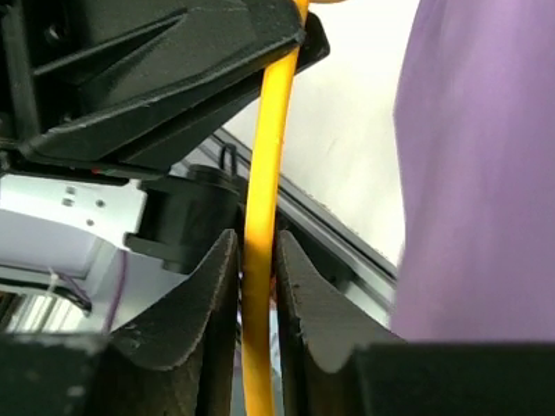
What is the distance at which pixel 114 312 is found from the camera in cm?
70.6

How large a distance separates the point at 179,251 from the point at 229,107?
27.3 centimetres

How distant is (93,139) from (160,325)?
86 mm

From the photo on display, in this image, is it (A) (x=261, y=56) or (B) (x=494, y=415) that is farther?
(A) (x=261, y=56)

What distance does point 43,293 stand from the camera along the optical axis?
0.75m

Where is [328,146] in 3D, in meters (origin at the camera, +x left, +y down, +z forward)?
(-0.047, -0.059, 0.513)

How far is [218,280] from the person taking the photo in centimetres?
10.7

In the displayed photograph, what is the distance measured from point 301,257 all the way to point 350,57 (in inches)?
16.80

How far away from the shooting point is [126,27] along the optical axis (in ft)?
0.51

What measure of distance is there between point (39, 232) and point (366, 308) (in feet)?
1.59

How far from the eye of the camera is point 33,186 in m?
0.45

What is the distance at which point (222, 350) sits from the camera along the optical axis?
0.10m

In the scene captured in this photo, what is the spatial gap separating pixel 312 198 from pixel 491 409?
18.96 inches

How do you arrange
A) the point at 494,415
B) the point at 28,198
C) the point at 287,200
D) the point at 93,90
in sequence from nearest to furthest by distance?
the point at 494,415 < the point at 93,90 < the point at 28,198 < the point at 287,200

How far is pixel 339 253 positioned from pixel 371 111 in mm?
129

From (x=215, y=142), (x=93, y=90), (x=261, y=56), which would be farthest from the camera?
(x=215, y=142)

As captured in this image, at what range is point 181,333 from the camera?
0.08 m

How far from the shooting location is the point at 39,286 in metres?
0.74

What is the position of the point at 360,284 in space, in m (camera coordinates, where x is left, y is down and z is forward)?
(-0.067, 0.063, 0.451)

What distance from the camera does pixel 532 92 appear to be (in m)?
0.18

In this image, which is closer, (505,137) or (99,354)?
(99,354)

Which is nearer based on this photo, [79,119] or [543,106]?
[79,119]

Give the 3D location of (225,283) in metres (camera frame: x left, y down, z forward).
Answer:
(0.010, 0.015, 0.110)
